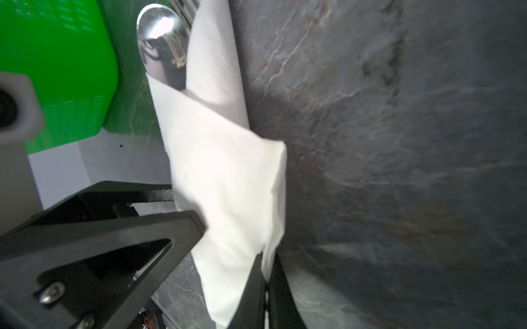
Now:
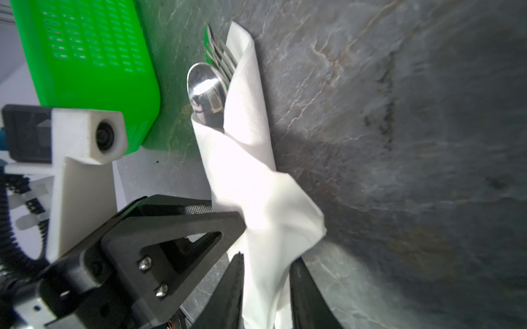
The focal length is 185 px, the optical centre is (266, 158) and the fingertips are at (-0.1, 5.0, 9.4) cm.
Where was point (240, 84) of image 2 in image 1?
[206, 25]
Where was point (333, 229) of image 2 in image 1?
[320, 212]
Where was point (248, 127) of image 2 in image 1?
[218, 84]
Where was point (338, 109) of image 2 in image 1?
[328, 57]
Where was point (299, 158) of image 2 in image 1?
[280, 127]
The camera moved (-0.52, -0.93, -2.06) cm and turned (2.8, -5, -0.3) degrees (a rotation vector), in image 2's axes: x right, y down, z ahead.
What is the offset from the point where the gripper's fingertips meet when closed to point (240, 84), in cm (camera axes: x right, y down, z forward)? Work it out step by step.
Same point in image 1: (206, 25)
Lens distortion: small
Without the rotation = (206, 25) rotated by (-2.8, 5, 0.3) degrees = (226, 41)
Parallax in y = 41 - 84 = -43 px
Pixels from centre = 41 - 158 = -117 px
Depth = (focal length * move down - pixels from centre * move ahead) / parallax = (185 * (-0.93) - (-117) * (-2.06)) / (-43) = (-172.05 - 241.02) / (-43) = -413.07 / (-43) = 9.6 cm
Right of the camera ~ -1.4 cm
Down from the camera ~ -3.6 cm
From the fingertips = (right, down, depth) - fingertips = (-1.4, -3.6, 9.6) - (-0.1, 5.0, 9.4) = (-1.3, -8.6, 0.2) cm
Between the fingers? no
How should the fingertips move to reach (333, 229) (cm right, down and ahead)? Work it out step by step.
Same point in image 1: (320, 212)
Lens distortion: small
Without the rotation = (320, 212) rotated by (-2.8, 5, 0.3) degrees = (339, 224)
Parallax in x = 339 - 333 = 6 px, too small to triangulate
Depth by eye ~ 10.0 cm
Right of the camera ~ 3.6 cm
Down from the camera ~ 3.6 cm
From the fingertips = (right, down, depth) - fingertips = (3.6, 3.6, 10.0) - (-0.1, 5.0, 9.4) = (3.7, -1.4, 0.6) cm
Between the fingers? maybe
